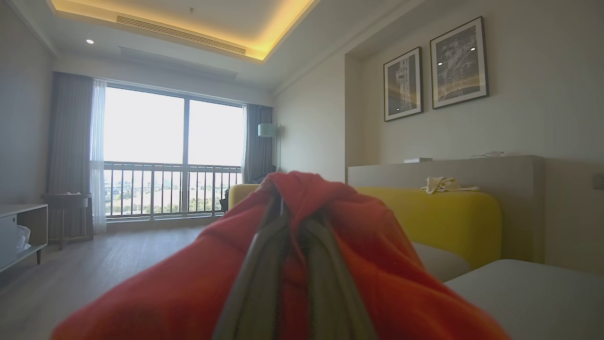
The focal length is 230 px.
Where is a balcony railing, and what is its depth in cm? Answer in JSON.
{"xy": [149, 188], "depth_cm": 324.0}
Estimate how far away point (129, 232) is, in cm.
295.3
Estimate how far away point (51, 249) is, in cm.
215.4
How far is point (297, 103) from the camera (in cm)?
342.1
